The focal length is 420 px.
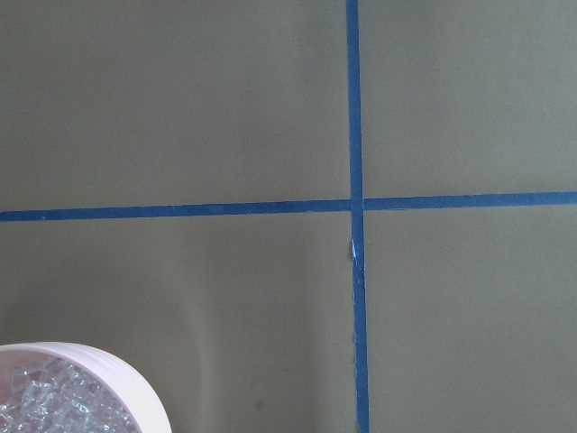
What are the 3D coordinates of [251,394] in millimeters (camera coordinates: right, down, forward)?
(-32, 155, 360)

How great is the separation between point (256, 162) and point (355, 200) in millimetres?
92

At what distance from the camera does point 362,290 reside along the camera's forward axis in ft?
1.152

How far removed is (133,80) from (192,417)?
1.008 feet

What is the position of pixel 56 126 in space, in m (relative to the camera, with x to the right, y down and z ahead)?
(-0.220, -0.083, 0.393)

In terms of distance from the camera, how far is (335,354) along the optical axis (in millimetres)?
352

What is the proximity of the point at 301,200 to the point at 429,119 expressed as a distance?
12.7 centimetres

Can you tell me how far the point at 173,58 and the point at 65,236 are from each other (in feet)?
0.634

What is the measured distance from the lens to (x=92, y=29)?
39.1 centimetres

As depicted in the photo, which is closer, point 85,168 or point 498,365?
point 498,365

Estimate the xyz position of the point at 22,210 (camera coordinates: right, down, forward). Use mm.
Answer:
(-253, -4, 395)

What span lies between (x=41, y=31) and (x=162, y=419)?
0.369 m

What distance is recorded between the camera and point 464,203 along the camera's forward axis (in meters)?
0.343

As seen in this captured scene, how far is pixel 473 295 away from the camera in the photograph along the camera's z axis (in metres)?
0.340

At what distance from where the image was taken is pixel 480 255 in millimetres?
340

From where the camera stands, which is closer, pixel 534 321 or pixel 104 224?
pixel 534 321

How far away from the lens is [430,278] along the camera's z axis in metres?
0.344

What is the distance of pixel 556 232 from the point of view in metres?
0.333

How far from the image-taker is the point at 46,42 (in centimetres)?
39.7

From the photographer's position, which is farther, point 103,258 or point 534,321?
point 103,258

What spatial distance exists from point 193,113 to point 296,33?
115mm
